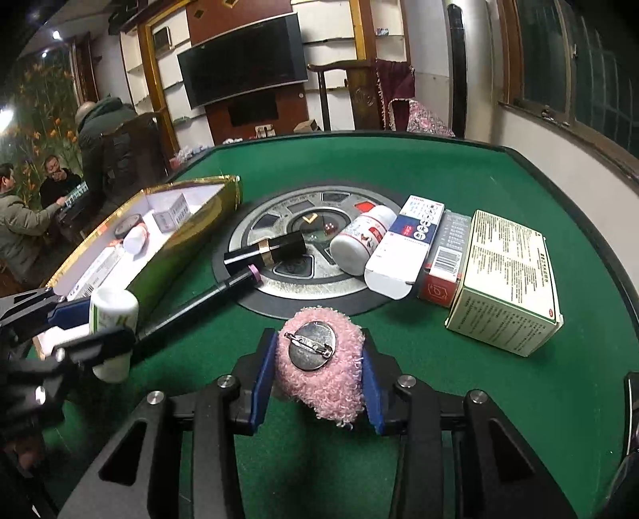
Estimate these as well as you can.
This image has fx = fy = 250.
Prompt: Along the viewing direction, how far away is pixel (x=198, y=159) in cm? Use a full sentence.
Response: Seen from the camera, pixel (x=198, y=159) lies at a depth of 56.0 centimetres.

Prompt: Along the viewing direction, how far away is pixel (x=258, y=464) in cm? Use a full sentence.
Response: Seen from the camera, pixel (x=258, y=464) lies at a depth of 10.4 centimetres.

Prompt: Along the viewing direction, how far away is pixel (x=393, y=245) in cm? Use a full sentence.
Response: Seen from the camera, pixel (x=393, y=245) lies at a depth of 16.8 centimetres.

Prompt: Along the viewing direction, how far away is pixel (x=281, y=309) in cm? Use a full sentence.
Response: Seen from the camera, pixel (x=281, y=309) lies at a depth of 18.4 centimetres.

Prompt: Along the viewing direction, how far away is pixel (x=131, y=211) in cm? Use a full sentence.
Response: Seen from the camera, pixel (x=131, y=211) lies at a depth of 33.5 centimetres.

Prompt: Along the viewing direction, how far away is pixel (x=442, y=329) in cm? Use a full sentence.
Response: Seen from the camera, pixel (x=442, y=329) lies at a depth of 15.2 centimetres.

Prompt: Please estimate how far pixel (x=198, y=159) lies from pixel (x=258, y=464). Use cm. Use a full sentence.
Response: A string stretched from pixel (x=198, y=159) to pixel (x=258, y=464) would measure 67.6 centimetres.

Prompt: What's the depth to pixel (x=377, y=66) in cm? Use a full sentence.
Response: The distance between the camera and pixel (x=377, y=66) comes out to 78.5 centimetres.

